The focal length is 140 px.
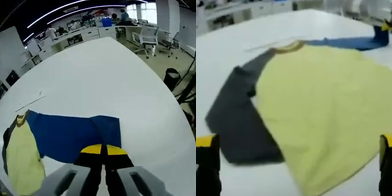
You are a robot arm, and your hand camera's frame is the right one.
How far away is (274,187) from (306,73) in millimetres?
256

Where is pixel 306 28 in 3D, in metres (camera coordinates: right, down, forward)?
(0.060, -0.338, 0.613)

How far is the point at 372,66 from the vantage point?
336 millimetres

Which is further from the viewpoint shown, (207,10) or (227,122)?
(207,10)

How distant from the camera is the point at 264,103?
0.267 metres

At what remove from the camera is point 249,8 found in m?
1.819

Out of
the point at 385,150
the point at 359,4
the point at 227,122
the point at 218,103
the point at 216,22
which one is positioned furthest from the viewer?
the point at 216,22

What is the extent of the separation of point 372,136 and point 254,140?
191 millimetres

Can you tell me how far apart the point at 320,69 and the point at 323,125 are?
0.166 metres

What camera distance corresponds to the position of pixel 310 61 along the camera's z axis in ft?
1.207

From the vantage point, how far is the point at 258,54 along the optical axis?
43.3 centimetres

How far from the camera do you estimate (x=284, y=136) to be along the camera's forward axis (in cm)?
21.1

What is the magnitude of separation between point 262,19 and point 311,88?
2.761ft

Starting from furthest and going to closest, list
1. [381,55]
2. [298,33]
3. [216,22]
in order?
1. [216,22]
2. [298,33]
3. [381,55]

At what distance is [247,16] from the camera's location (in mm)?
2126

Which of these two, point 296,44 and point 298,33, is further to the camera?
point 298,33

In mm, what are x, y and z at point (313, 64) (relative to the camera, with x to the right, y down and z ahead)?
(52, -87, 357)

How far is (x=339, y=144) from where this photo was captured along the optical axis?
0.196 metres

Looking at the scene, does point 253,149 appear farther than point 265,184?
Yes

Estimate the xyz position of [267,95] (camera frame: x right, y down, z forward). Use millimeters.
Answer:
(-55, -5, 282)

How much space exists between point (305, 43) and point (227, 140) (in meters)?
0.396

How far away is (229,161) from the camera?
0.585 feet

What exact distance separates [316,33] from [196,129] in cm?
56.2
